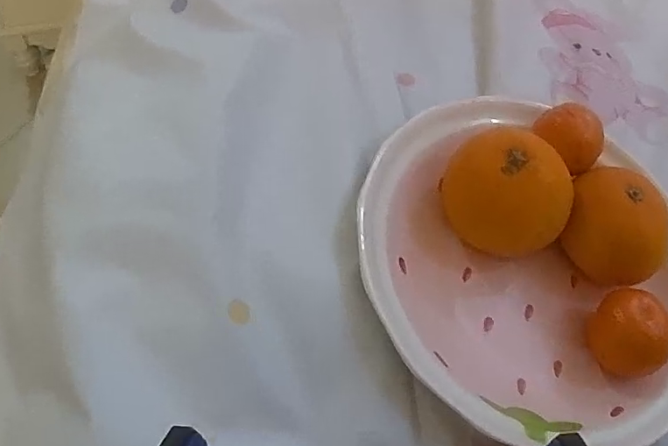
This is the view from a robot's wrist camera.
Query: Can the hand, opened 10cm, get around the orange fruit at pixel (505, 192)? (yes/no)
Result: Yes.
